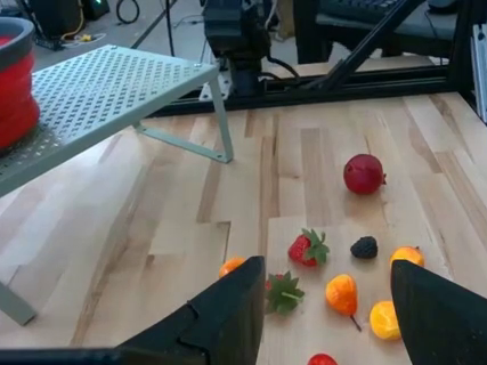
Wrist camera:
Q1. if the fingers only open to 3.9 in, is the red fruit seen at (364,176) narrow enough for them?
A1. Yes.

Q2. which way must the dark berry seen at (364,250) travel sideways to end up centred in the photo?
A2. Left.

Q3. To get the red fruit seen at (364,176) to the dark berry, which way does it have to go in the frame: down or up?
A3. Down.

